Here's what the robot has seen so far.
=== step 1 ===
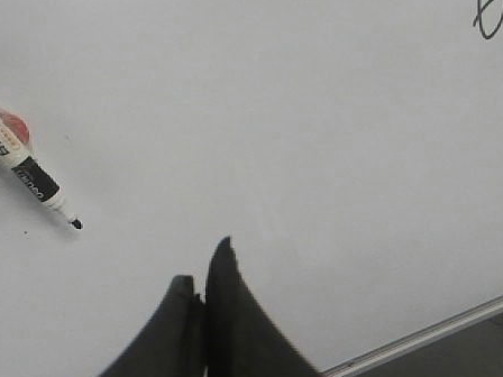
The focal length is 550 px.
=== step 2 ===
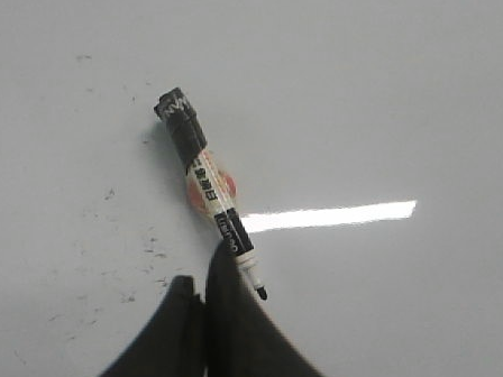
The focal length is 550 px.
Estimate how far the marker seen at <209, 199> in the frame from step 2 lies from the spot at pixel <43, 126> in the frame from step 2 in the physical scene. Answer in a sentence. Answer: It comes to 12.0 cm.
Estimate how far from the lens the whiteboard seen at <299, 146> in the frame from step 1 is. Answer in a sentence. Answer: The depth is 40.9 cm.
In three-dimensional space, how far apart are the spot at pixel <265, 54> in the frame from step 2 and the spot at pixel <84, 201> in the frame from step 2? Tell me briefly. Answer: Somewhere around 15.2 cm.
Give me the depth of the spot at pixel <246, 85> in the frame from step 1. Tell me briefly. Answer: About 38.0 cm from the camera.
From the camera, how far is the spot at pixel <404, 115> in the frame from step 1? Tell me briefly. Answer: About 43.2 cm from the camera.
